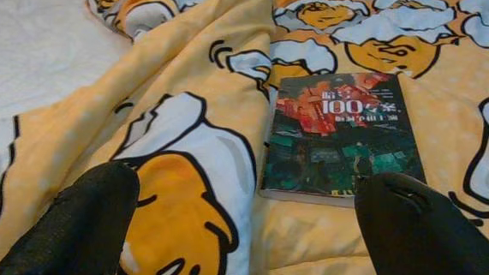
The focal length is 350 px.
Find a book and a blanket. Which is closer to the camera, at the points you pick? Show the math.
Book: at (341, 126), depth ≈ 37.7 cm
Blanket: at (233, 274), depth ≈ 25.6 cm
Depths: 25.6 < 37.7
Closer to the camera: blanket
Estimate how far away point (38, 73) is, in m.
0.585
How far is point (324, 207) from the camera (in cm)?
30.4
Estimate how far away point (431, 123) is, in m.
0.374
